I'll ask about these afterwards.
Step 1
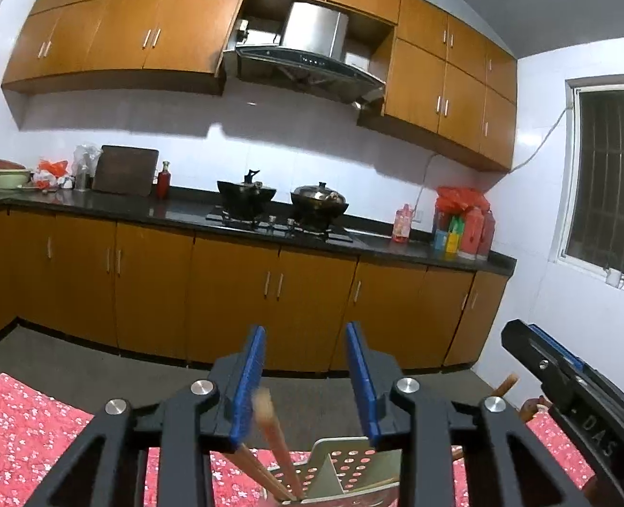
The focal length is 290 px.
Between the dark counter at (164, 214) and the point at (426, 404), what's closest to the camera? point at (426, 404)
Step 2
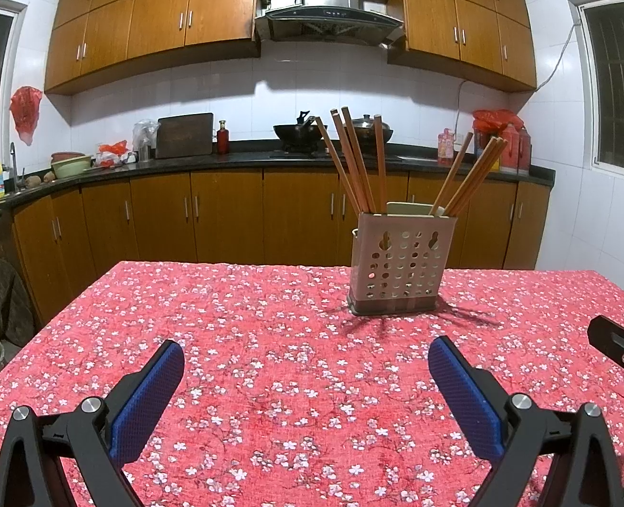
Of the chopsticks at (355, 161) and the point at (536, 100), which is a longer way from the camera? point at (536, 100)
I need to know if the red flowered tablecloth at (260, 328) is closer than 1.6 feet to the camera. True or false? True
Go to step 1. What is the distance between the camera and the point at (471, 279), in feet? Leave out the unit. 5.3
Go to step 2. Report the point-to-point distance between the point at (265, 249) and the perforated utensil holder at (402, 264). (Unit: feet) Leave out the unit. 4.1
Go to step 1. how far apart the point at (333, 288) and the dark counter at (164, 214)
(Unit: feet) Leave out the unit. 2.9
